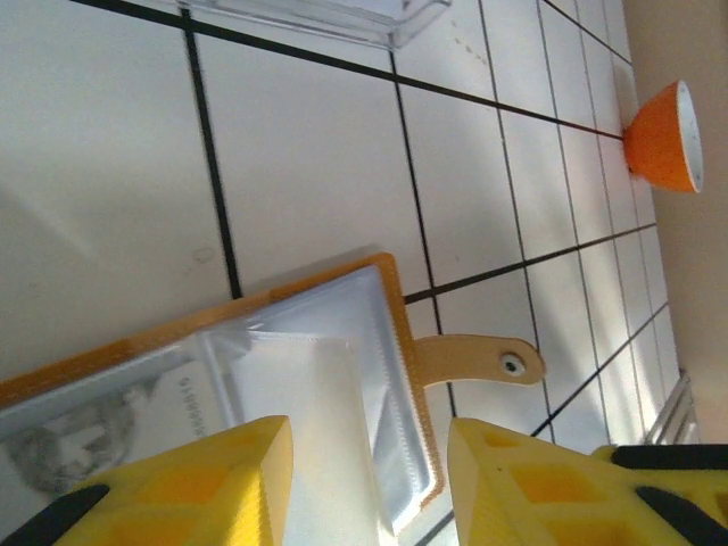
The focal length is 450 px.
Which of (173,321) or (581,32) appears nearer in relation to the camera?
(173,321)

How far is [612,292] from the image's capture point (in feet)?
1.321

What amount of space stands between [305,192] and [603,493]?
127 millimetres

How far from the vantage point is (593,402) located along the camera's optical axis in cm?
34.1

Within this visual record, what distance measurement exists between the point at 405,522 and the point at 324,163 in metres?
0.142

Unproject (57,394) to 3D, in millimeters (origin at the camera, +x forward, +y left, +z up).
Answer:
(95, 65, -25)

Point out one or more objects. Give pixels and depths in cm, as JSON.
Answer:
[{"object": "pale card", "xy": [302, 415], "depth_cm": 14.0}, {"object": "wallet", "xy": [375, 307], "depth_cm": 16.8}]

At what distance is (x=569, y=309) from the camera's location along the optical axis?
1.063ft

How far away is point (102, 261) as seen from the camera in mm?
112

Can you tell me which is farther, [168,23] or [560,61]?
[560,61]

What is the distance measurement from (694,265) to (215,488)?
2.232 ft

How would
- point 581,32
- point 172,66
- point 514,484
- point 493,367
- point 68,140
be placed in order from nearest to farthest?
point 514,484
point 68,140
point 172,66
point 493,367
point 581,32

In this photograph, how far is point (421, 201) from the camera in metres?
0.210

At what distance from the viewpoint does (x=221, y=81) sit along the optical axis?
0.462 feet

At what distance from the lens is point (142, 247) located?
0.391 feet

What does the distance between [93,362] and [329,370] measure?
7.0cm

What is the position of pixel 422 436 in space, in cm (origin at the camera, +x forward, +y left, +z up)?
(18.2, -2.5, -6.5)

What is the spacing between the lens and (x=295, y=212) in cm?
15.7
